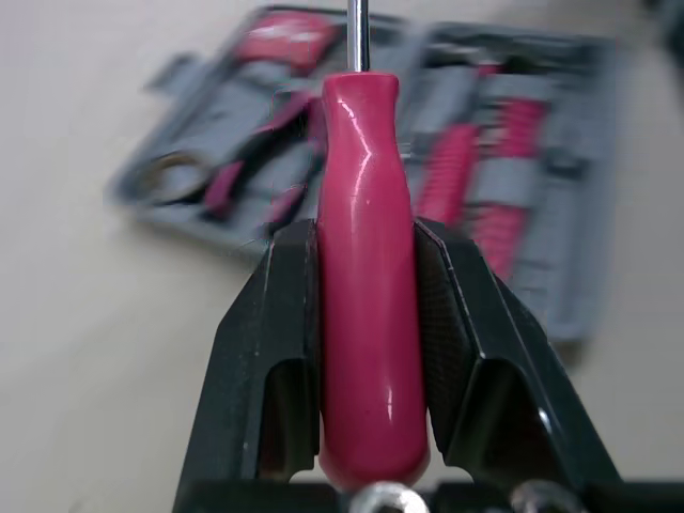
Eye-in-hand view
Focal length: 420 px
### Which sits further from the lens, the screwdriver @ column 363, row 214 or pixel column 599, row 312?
pixel column 599, row 312

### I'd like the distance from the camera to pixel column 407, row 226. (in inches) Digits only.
3.4

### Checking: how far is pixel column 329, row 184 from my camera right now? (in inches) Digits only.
3.6

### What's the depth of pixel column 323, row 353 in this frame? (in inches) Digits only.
3.0

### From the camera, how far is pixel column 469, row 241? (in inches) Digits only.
3.0

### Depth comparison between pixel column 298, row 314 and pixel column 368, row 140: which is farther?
pixel column 368, row 140

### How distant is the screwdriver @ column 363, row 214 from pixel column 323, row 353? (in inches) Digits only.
1.1

